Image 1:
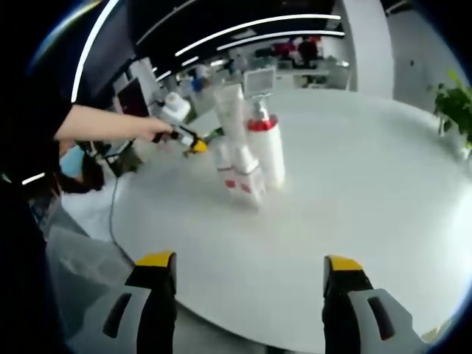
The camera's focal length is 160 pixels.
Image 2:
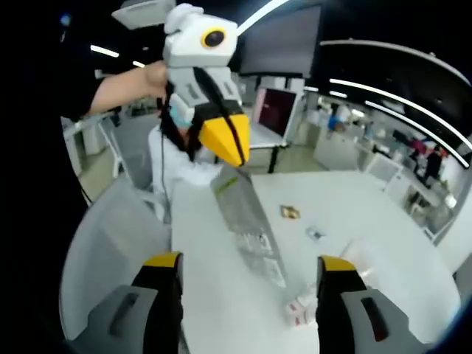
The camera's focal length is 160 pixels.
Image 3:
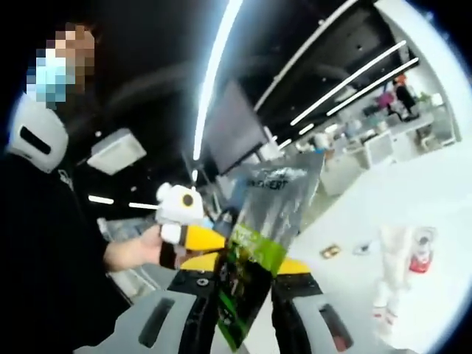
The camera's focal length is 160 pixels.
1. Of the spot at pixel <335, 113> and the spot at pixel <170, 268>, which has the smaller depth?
spot at pixel <170, 268>
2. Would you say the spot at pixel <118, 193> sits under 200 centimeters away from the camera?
Nope
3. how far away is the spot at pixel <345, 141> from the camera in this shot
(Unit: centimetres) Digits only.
263.9
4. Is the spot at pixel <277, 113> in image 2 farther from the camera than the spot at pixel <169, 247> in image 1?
Yep
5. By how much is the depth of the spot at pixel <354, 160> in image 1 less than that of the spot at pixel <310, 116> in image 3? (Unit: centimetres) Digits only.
414.0
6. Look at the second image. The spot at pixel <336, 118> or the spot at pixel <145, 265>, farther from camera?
spot at pixel <336, 118>
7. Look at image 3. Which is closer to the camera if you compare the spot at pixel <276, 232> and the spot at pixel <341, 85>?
spot at pixel <276, 232>
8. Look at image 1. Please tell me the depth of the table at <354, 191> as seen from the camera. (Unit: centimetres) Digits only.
22.9
